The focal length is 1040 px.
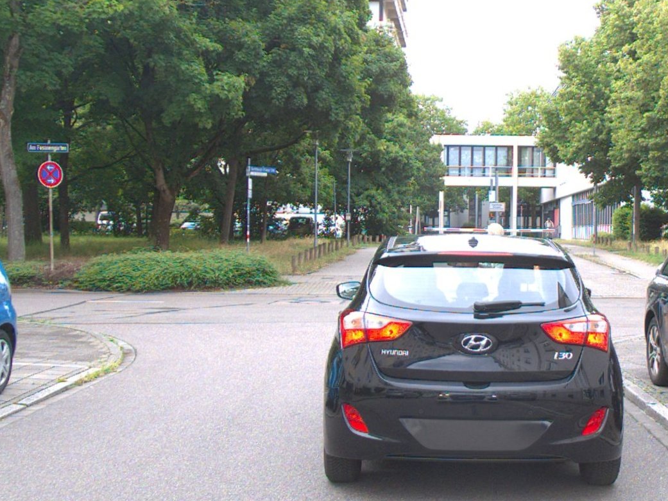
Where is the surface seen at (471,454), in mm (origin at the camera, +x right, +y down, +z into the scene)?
(735, 1045, 5542)

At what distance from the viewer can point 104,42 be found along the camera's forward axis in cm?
3032

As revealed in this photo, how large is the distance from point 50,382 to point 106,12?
48.8 feet

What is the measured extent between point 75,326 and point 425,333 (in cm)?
1209

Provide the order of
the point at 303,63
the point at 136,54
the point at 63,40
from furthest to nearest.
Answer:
the point at 136,54, the point at 303,63, the point at 63,40

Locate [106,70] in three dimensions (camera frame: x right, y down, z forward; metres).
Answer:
(-6.71, -5.09, 31.65)

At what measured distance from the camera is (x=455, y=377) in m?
5.65

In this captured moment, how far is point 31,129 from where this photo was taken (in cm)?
3142

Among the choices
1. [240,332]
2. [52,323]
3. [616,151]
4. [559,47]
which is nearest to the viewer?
[240,332]

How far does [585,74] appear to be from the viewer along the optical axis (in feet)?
162

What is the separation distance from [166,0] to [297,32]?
159 inches

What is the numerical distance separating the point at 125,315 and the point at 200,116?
10879 millimetres

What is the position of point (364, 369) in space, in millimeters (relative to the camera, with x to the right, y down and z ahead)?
(164, 617, 5669)

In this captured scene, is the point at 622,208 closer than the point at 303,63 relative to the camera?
No

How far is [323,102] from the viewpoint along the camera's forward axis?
31.0m

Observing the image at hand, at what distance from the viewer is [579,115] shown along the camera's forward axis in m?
48.4

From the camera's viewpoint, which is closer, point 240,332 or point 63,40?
point 240,332

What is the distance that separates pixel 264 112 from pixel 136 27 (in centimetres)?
438

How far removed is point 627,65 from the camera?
43.4m

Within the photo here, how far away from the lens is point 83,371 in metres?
11.6

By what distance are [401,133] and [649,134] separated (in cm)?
1933

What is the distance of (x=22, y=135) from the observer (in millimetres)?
31191

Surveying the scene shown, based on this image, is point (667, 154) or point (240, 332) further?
point (667, 154)
